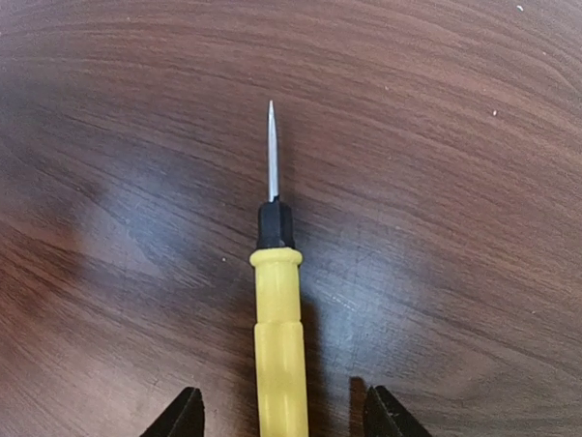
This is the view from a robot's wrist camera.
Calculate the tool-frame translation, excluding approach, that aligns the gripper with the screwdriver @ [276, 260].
Go 0.002 m left and 0.032 m up.
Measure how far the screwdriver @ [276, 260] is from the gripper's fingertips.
Distance is 0.049 m.
